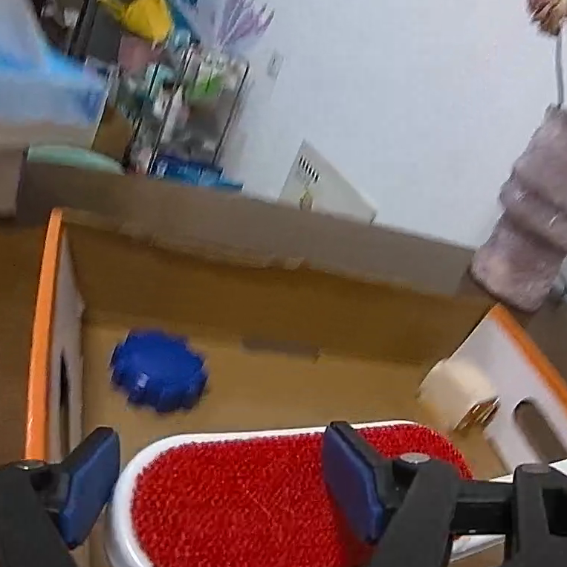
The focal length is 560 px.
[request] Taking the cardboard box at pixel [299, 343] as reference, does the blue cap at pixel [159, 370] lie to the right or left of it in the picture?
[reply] Left
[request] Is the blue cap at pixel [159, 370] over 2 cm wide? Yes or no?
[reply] Yes
